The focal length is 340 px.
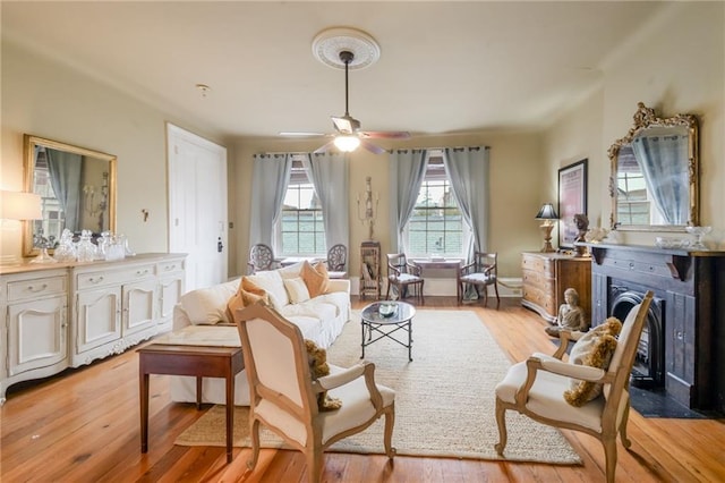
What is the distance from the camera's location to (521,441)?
204 cm

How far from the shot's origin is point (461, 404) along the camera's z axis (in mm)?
2480

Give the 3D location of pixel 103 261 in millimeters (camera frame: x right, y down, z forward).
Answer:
(-2479, 190, 3283)

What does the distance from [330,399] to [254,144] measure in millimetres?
5829

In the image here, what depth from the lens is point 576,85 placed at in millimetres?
4016

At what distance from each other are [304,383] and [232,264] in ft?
18.2

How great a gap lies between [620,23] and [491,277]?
356 centimetres

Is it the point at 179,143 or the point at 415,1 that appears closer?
the point at 415,1

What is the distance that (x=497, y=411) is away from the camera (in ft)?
6.37

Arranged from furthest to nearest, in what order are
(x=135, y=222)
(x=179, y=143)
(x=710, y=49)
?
(x=179, y=143)
(x=135, y=222)
(x=710, y=49)

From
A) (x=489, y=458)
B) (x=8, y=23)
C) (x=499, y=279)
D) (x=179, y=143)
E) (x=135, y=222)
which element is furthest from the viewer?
(x=499, y=279)

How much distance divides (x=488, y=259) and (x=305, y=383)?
5.08 m

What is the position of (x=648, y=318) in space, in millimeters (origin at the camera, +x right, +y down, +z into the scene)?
(2365, 632, 2834)

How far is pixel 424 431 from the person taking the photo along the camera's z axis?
2.15 metres

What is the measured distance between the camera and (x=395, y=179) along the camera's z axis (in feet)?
20.2

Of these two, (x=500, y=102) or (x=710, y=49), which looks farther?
(x=500, y=102)

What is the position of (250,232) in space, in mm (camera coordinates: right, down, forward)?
(-2101, -160, 6453)

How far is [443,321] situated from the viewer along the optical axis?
4555mm

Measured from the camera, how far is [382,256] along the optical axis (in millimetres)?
6289

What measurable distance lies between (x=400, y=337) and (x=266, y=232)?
3546 millimetres

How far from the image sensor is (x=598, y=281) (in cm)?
349

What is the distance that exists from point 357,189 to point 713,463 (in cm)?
533
